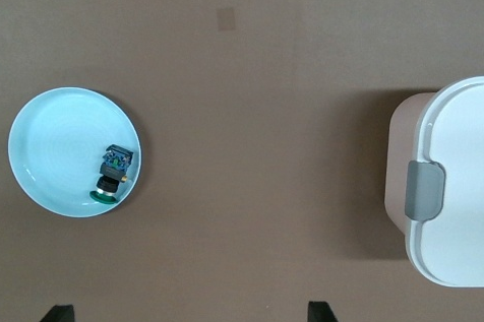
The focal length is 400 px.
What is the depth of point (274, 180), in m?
0.573
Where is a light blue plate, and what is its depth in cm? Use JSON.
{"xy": [63, 131], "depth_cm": 55.5}
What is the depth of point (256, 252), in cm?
59.6
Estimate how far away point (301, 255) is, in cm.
59.7
